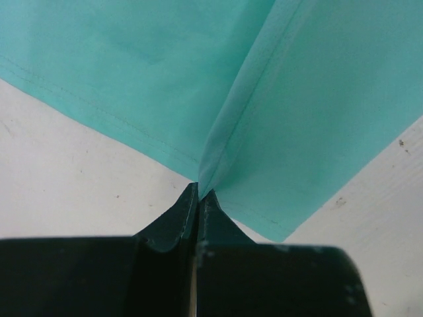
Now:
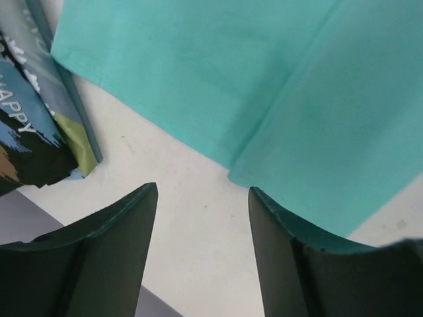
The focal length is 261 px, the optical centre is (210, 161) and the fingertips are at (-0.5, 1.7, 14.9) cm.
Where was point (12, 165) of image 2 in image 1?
out of view
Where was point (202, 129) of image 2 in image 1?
[99, 102]
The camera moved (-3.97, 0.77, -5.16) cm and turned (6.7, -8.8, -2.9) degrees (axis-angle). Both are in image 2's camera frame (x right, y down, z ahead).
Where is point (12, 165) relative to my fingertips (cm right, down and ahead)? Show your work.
In image 1: out of view, so can't triangulate
Depth: about 26.5 cm
Right of the camera: about -20.4 cm
Down from the camera: about 0.4 cm
From the fingertips = (right, down, depth) - fingertips = (-20.4, 0.4, 26.5) - (-0.5, 1.7, 14.9) = (-19.9, -1.3, 11.6) cm
Would closing now pinch that exact spot? no
